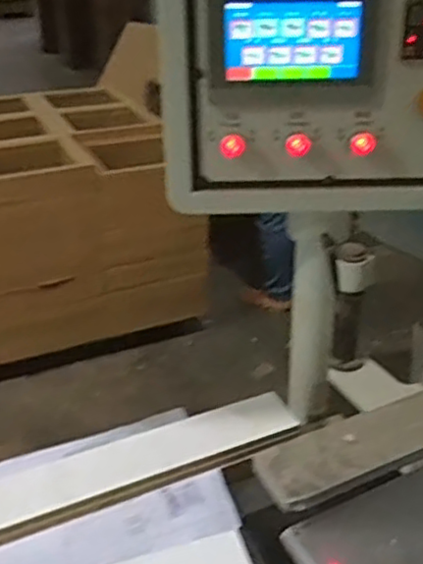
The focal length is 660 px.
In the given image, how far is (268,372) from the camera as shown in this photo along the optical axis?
2.297 meters

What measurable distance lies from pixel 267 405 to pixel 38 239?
5.116ft

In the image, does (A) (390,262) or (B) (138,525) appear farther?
(A) (390,262)

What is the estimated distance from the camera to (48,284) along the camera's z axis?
239.0 centimetres

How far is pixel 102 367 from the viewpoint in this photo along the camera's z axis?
251.1cm

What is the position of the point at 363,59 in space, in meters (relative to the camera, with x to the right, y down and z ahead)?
(0.178, -0.261, 0.752)

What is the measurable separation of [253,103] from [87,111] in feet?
6.778

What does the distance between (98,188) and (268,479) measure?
1573 mm

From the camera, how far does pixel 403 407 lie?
0.861m

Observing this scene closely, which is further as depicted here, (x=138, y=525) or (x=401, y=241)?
(x=401, y=241)

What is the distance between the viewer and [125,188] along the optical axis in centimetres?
226.9

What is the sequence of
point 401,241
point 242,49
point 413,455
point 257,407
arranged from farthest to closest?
1. point 401,241
2. point 257,407
3. point 413,455
4. point 242,49

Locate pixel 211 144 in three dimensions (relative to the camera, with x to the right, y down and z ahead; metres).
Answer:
(0.000, -0.167, 0.798)

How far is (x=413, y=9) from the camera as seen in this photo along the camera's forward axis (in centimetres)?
72.1

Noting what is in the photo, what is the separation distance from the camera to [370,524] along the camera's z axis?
96.7 centimetres

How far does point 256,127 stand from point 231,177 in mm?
70

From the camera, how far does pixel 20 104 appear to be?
2697mm

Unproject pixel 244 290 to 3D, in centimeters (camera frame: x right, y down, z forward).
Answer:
(13.2, 3.1, 261.0)

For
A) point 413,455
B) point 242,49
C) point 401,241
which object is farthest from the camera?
point 401,241

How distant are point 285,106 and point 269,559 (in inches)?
20.95

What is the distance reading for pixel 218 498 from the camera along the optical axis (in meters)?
0.866

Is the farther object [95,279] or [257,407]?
[95,279]

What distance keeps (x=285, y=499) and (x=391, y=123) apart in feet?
1.494
